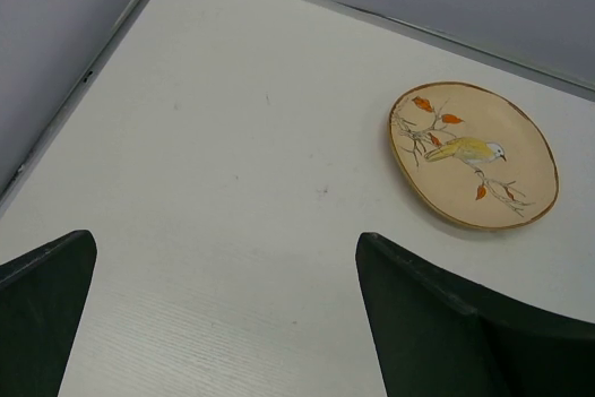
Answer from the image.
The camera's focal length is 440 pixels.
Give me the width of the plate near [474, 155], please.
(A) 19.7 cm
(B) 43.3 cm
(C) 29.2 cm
(A)

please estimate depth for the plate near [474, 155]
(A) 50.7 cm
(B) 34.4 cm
(A)

